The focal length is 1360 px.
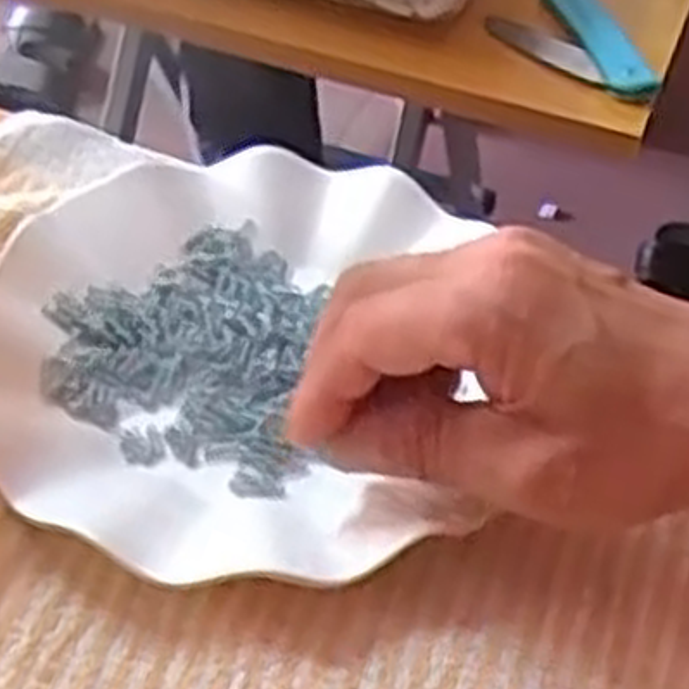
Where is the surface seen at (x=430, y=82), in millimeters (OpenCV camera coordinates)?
(39, -120, 609)

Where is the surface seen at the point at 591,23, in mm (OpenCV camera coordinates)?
(119, -154, 633)

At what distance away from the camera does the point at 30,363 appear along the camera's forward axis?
442 mm

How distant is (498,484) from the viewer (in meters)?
0.365

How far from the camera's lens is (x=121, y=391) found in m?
0.445

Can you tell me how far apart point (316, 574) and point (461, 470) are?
49 mm

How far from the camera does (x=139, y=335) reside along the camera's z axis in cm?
45.8

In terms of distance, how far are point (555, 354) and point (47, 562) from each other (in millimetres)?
160

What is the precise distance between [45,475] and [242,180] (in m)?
0.146

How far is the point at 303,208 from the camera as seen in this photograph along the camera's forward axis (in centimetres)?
50.0

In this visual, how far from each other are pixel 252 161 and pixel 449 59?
147 millimetres

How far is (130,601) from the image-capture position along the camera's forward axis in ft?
1.308

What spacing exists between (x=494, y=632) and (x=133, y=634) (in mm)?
100

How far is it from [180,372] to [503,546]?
0.396 feet

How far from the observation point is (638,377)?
1.141ft

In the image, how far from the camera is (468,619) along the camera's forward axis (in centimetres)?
39.8

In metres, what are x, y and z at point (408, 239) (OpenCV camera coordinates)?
(0.023, -0.038, 0.492)

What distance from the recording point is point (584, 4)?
0.638 m
